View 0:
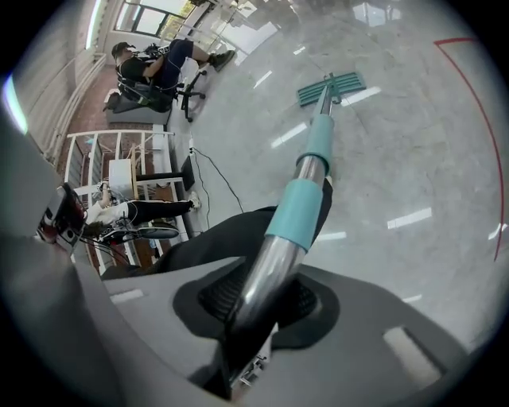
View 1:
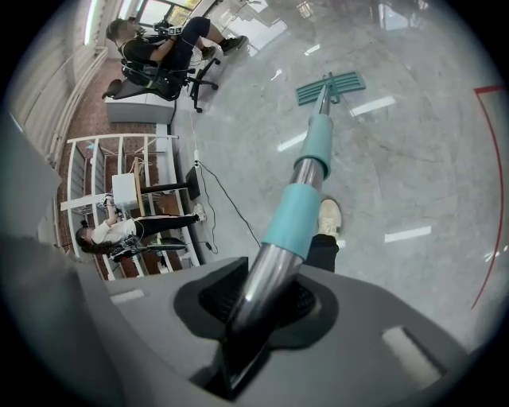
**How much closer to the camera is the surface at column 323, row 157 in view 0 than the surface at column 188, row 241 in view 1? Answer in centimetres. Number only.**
154.5

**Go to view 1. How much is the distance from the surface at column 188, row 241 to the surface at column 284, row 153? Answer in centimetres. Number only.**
183.0

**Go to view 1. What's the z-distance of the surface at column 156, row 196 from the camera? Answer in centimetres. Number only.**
168.7

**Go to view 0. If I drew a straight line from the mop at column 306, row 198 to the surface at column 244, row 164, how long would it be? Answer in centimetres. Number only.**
78.0

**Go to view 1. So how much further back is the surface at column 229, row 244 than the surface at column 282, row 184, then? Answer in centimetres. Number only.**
47.6

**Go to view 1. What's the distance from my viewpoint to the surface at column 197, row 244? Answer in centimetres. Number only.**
181.3

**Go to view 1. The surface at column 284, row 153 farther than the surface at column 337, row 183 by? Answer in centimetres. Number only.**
13.6

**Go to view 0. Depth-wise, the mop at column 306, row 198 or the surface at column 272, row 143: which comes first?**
mop at column 306, row 198

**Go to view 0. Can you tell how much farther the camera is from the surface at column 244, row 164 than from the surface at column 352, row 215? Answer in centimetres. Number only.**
35.6

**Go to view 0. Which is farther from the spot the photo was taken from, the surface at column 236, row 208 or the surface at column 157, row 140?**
surface at column 157, row 140

